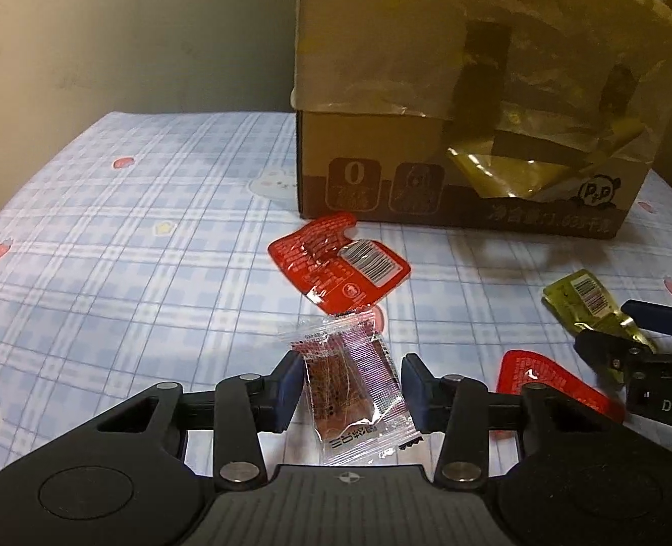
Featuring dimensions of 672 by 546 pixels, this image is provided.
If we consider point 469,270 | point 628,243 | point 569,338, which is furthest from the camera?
point 628,243

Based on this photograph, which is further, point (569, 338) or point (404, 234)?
point (404, 234)

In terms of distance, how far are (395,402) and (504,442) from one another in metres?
0.060

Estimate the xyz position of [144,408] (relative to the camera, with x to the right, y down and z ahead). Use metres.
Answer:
(-0.048, 0.034, 0.081)

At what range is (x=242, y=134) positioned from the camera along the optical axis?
38.7cm

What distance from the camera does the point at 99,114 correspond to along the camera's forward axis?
0.829 m

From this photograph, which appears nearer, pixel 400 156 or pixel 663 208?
pixel 400 156

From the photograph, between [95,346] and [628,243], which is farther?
[628,243]

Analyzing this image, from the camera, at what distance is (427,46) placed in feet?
0.593

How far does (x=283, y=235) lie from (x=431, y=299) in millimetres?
108

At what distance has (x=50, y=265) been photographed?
0.725 ft

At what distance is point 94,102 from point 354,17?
3.208 feet

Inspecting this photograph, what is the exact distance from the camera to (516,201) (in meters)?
0.257

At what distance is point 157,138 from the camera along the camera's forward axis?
0.380 m

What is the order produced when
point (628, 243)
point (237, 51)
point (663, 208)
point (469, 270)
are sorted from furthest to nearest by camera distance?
1. point (237, 51)
2. point (663, 208)
3. point (628, 243)
4. point (469, 270)

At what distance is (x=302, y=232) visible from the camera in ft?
0.828

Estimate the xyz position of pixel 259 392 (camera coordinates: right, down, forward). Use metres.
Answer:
(-0.021, 0.033, 0.099)

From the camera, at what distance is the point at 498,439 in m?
0.152

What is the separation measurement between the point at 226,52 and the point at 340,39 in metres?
1.148

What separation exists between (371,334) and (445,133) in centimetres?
13.7

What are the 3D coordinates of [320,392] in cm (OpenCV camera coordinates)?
(-0.7, 5.0, 15.2)

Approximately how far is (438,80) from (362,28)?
0.181 ft

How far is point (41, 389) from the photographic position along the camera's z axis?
15.4 centimetres
